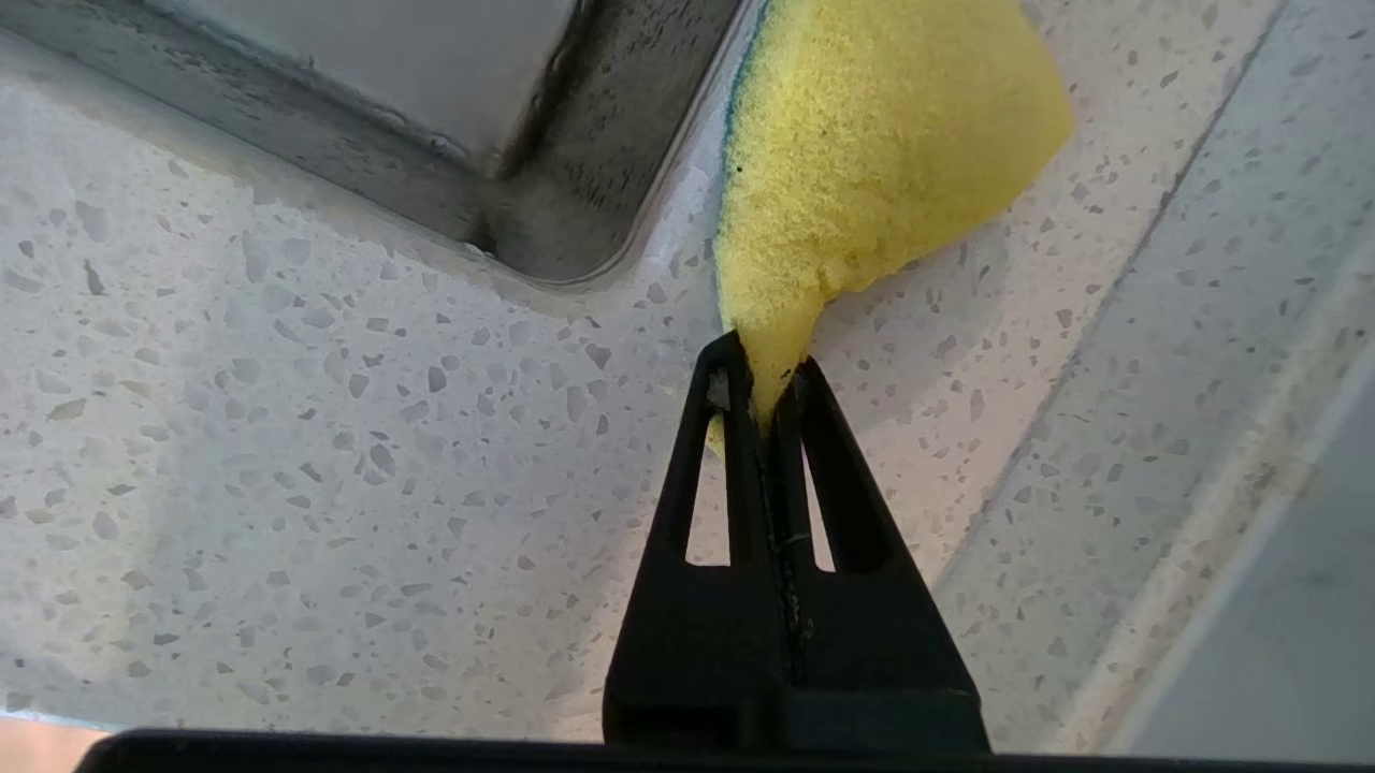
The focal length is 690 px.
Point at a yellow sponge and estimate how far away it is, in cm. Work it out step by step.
Position in the image: (870, 162)
Edges: (744, 63), (925, 254)
Apparent size = sqrt((925 - 744)^2 + (254 - 63)^2) = 263 px
Physical size: about 4.6 cm
Distance = focal length * physical size / apparent size = 690 * 4.6 / 263 = 12.1 cm
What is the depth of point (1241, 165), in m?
0.135
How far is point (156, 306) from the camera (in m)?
0.109
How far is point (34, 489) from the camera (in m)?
0.110
